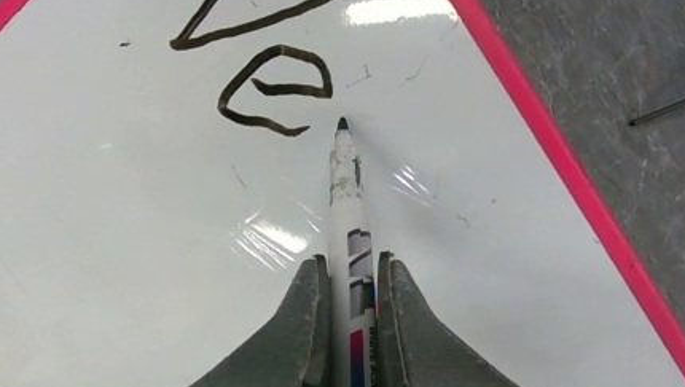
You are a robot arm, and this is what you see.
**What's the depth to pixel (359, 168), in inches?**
7.3 in or so.

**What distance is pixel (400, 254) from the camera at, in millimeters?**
204 mm or so.

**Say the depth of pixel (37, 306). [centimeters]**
That's 25.7 cm.

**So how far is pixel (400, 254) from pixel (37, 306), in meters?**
About 0.142 m, straight-line.

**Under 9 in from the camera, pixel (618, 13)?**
nope

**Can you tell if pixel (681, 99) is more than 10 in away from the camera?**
yep

